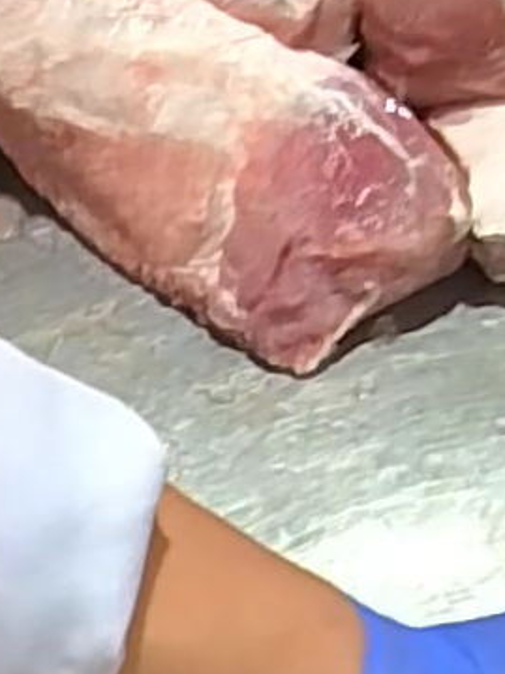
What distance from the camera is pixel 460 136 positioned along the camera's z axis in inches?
23.80

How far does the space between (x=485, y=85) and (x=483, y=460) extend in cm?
19.6

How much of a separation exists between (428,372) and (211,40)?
202 mm

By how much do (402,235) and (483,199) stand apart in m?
0.047

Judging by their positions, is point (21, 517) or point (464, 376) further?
point (464, 376)

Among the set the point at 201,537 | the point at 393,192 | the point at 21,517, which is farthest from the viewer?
the point at 393,192

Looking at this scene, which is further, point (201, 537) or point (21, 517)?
point (201, 537)

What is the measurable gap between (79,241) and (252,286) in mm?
129

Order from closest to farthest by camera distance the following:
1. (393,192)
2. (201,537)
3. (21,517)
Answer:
(21,517)
(201,537)
(393,192)

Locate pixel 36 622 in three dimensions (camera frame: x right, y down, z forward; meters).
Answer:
(-0.048, 0.063, 0.288)

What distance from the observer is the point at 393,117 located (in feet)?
1.967

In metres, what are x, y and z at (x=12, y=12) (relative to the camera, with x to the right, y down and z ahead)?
(-0.126, -0.170, 0.636)

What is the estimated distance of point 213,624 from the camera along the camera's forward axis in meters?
0.325

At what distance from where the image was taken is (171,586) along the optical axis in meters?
0.324

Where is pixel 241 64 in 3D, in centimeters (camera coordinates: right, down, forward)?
(-0.6, -13.7, 60.9)

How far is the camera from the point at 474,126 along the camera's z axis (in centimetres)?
60.5

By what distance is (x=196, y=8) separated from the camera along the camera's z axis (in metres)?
0.630

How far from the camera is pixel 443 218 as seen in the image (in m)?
0.558

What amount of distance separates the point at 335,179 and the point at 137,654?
315 mm

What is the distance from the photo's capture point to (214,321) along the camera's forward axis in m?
0.606

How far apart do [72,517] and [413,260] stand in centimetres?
30.7

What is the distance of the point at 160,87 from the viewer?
617 millimetres

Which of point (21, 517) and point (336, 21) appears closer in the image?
point (21, 517)
